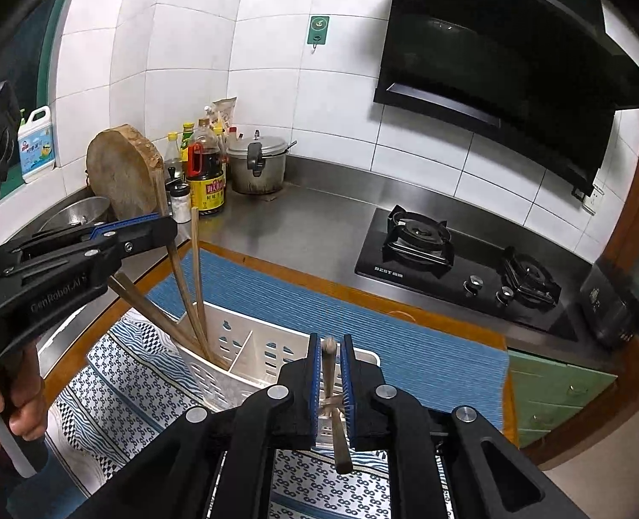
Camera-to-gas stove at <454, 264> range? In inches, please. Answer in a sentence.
That's 27.8 inches.
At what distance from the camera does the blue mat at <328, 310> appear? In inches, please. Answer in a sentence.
That's 17.6 inches.
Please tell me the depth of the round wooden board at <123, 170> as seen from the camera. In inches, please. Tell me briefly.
About 21.5 inches.
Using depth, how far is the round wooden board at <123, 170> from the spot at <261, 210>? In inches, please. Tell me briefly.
Close to 17.9 inches.
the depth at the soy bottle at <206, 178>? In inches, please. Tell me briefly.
27.1 inches.
